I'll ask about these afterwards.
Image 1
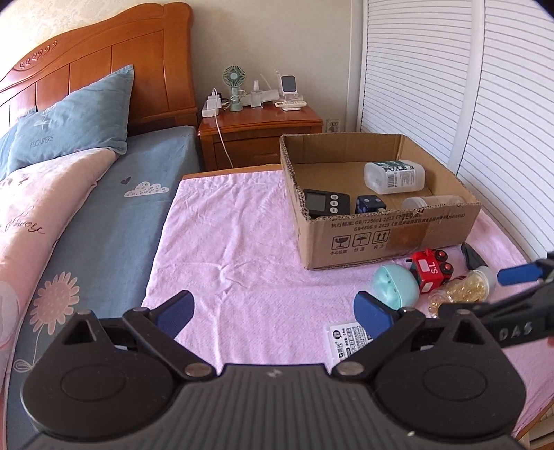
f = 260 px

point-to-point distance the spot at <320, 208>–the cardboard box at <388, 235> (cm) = 10.1
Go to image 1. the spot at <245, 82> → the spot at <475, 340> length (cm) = 128.2
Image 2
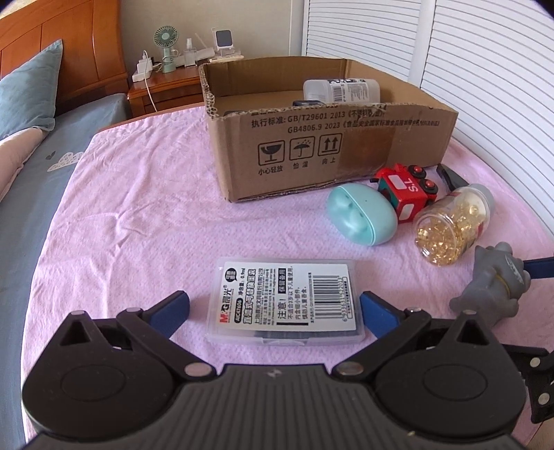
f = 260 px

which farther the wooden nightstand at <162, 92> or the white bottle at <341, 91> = wooden nightstand
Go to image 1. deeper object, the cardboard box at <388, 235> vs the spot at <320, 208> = spot at <320, 208>
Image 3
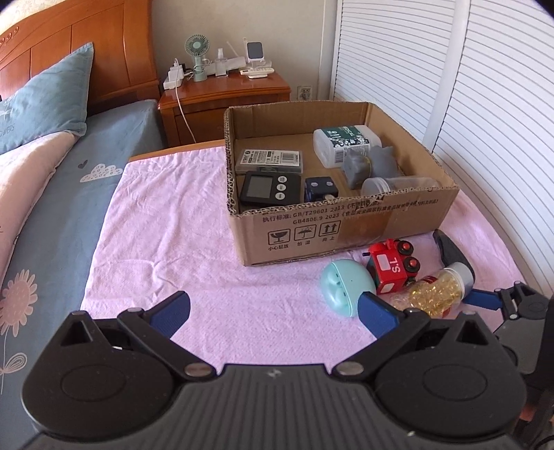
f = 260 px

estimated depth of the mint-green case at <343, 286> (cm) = 22.1
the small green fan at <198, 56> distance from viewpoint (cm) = 82.7
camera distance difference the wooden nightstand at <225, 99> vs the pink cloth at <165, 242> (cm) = 51.5
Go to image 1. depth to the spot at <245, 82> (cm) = 107.8
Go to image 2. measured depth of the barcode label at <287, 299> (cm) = 14.1
